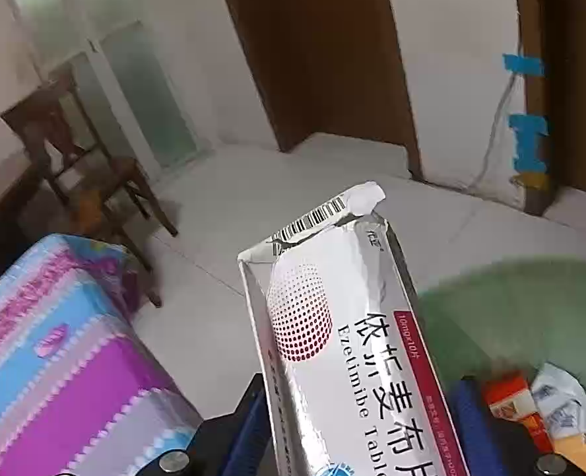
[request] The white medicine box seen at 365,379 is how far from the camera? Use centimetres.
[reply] 9.6
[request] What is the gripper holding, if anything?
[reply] It is holding a white medicine box with a red label.
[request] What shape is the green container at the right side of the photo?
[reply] Round
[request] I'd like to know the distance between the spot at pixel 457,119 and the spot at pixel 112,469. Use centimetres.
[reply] 129.1
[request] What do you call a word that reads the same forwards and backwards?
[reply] A palindrome
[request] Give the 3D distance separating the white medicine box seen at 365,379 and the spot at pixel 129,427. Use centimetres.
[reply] 19.1
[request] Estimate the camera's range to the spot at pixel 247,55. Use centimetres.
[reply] 180.2
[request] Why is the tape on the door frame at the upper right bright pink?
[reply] The tape on the door frame is not pink; it is mostly blue.
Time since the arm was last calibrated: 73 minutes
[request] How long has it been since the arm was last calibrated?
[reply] 73 minutes
